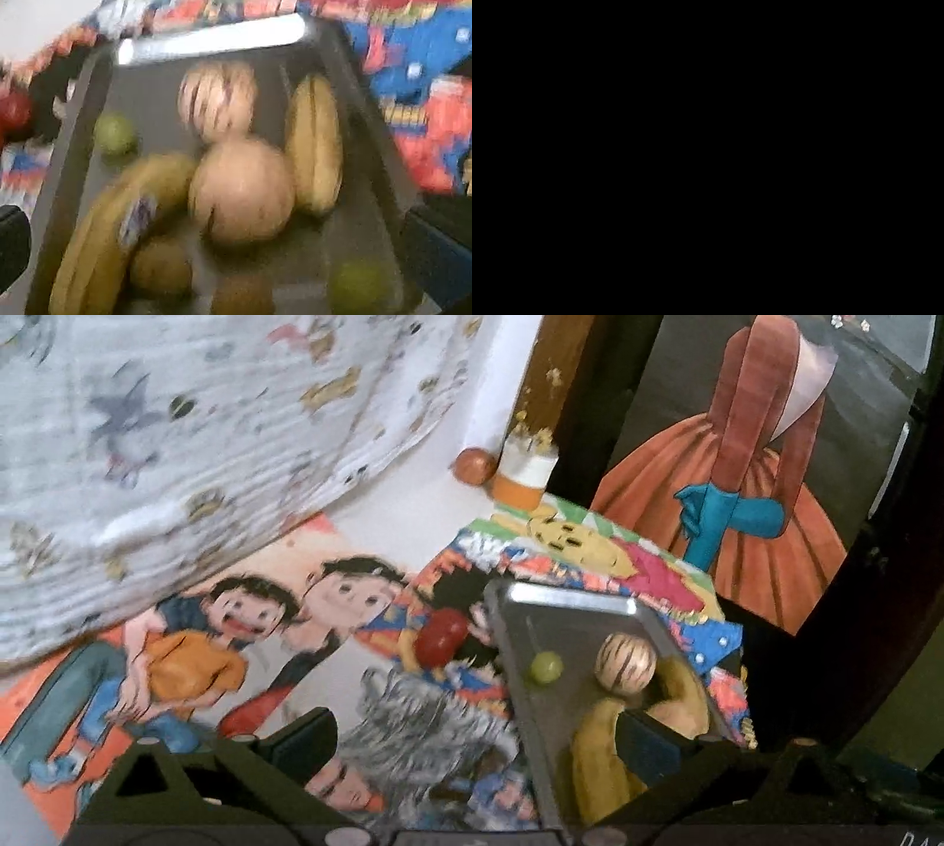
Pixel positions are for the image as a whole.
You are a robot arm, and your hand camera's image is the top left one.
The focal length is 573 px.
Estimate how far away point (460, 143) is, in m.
0.327
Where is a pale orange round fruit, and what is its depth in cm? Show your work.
Location: (241, 191)
Edge pixels: (227, 136), (254, 244)
Apparent span = √((254 − 227)² + (244 − 136)²) = 111 px
Physical span ≈ 5.5 cm
Distance = focal length × physical span / apparent span = 573 × 5.5 / 111 = 28.4 cm
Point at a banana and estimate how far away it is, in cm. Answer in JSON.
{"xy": [108, 234], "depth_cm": 25.7}
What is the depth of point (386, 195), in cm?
28.5
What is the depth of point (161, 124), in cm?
38.5
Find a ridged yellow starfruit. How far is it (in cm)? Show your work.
Location: (312, 144)
Edge pixels: (285, 146), (342, 146)
Apparent span = 342 − 285 = 57 px
Physical span ≈ 3.1 cm
Distance = focal length × physical span / apparent span = 573 × 3.1 / 57 = 31.2 cm
